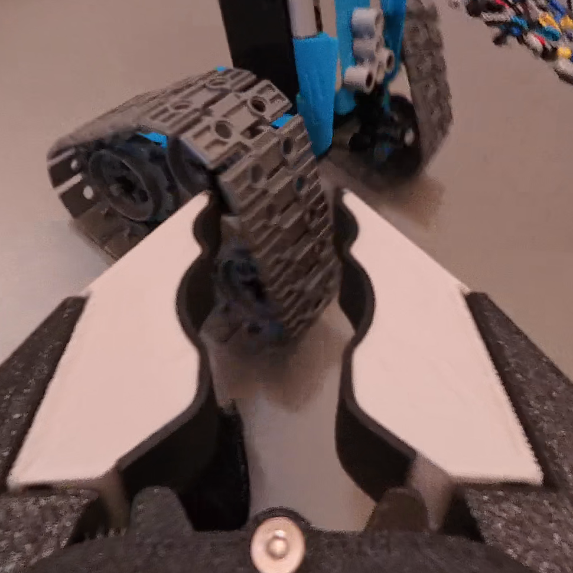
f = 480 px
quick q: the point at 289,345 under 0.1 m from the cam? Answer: nope
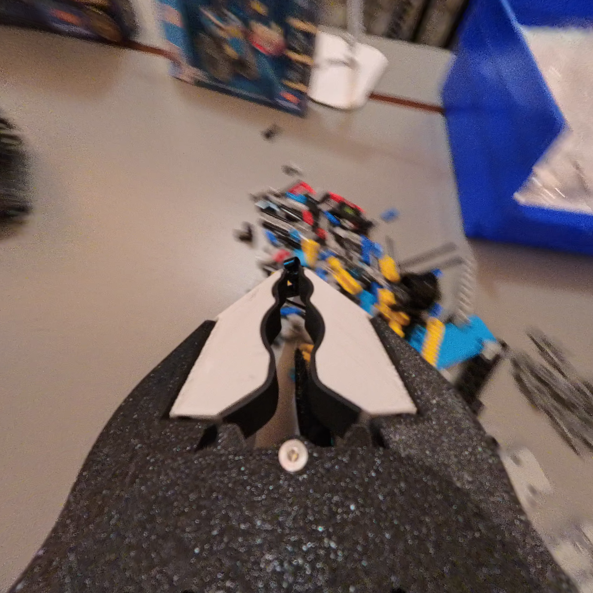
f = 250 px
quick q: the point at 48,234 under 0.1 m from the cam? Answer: nope
